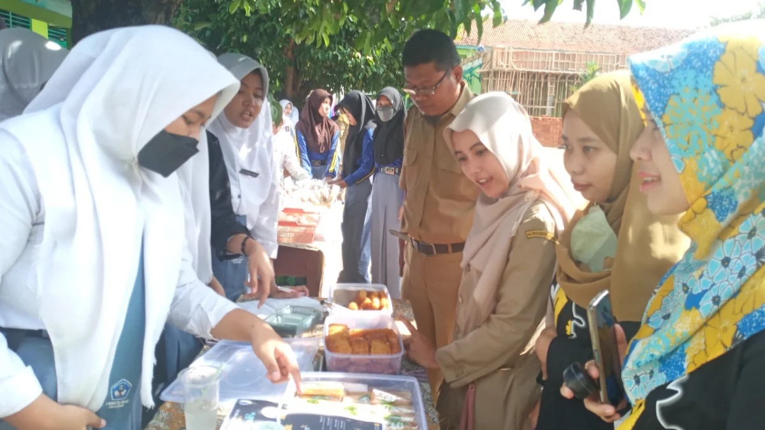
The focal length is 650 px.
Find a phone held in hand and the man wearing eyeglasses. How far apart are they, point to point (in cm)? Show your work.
Phone held in hand: pixel (604, 346), depth: about 101.0 cm
Man wearing eyeglasses: pixel (433, 189), depth: about 187.1 cm
Difference in the image plane: about 34.0 cm
Depth difference = 187.1 - 101.0 = 86.1 cm
Distance = sqrt(difference in the image plane^2 + depth difference^2) = sqrt(34.0^2 + 86.1^2) = 92.6 cm
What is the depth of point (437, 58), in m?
1.801
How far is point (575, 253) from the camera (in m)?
1.102
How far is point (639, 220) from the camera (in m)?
0.965
